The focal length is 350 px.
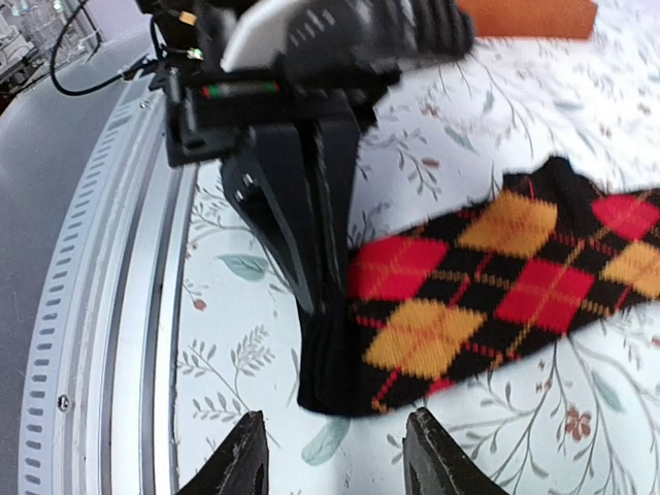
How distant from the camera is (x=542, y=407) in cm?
12.3

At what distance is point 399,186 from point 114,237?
0.630 ft

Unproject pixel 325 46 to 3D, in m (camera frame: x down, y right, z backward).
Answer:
(-0.046, -0.002, -0.072)

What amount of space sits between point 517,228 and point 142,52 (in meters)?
0.514

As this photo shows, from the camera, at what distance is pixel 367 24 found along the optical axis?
59 mm

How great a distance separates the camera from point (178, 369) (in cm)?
15.8

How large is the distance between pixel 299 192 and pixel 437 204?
0.296ft

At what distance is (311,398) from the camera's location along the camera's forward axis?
13.3cm

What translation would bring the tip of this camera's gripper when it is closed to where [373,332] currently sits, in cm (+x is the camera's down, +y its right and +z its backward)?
(-1.6, 1.6, -5.1)

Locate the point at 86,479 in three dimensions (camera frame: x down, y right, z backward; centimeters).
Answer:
(12.6, -13.3, -12.8)

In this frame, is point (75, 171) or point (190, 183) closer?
point (190, 183)

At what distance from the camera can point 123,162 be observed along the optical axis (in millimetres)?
257

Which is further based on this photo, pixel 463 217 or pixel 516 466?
pixel 463 217

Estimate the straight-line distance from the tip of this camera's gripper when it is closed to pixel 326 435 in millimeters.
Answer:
50

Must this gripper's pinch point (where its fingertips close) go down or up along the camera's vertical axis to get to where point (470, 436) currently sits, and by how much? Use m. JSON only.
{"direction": "down", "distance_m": 0.028}

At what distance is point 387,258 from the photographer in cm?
16.1

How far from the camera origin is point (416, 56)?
6.5 centimetres

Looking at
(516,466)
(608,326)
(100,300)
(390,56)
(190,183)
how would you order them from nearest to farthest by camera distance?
1. (390,56)
2. (516,466)
3. (608,326)
4. (100,300)
5. (190,183)

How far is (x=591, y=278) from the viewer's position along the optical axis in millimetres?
138

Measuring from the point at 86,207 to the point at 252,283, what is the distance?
0.573 feet

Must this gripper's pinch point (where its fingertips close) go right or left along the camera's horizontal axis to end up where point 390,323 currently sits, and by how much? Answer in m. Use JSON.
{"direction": "right", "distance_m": 0.023}

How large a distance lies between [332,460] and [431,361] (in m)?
0.059

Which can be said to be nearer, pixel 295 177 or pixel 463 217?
pixel 295 177

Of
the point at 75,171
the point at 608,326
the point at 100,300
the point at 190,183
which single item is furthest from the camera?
the point at 75,171

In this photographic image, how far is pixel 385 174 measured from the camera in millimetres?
205

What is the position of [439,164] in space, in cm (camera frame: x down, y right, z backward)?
(-4.9, 6.5, -20.3)

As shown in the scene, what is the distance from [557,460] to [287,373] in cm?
12.9
